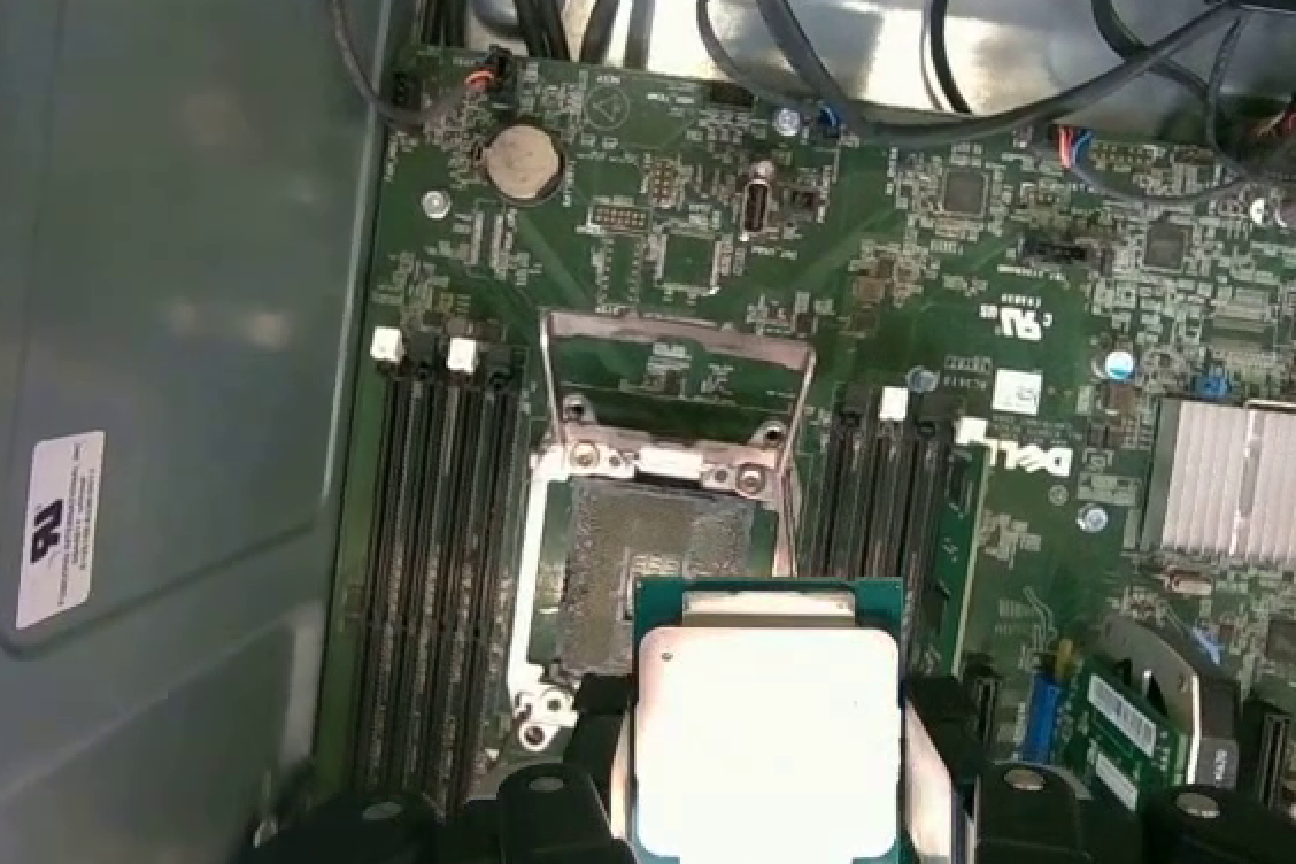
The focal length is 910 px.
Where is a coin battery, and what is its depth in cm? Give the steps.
Position in the image: (520, 159)
Opposite edges: (495, 133), (553, 191)
Size in the image = sqrt((553 - 495)^2 + (191 - 133)^2) = 82 px
Real size ≈ 2.2 cm
Distance = focal length * real size / size in the image = 910 * 2.2 / 82 = 24.4 cm
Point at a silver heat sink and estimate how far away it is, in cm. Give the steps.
Position in the image: (1244, 481)
Opposite edges: (1229, 562), (1249, 405)
Size in the image = sqrt((1249 - 1229)^2 + (562 - 405)^2) = 158 px
Real size ≈ 4.4 cm
Distance = focal length * real size / size in the image = 910 * 4.4 / 158 = 25.3 cm
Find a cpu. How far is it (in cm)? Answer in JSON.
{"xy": [768, 743], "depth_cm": 14.3}
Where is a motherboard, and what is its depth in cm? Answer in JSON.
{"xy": [947, 260], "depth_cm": 25.7}
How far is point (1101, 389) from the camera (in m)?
0.257
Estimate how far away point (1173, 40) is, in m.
0.235
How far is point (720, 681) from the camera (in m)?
0.143
